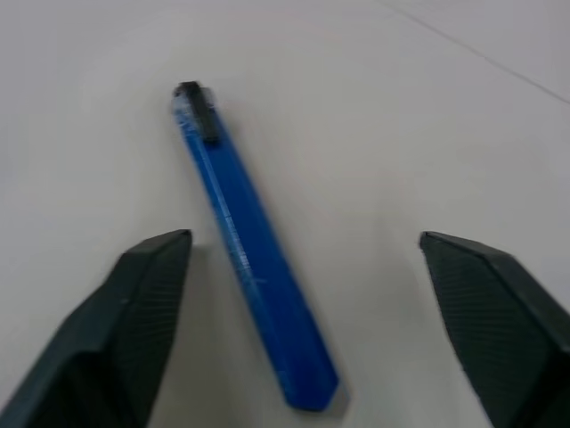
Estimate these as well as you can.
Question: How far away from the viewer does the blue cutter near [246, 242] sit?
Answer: 3.9 inches.

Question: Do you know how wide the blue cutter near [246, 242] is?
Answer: 0.6 inches.

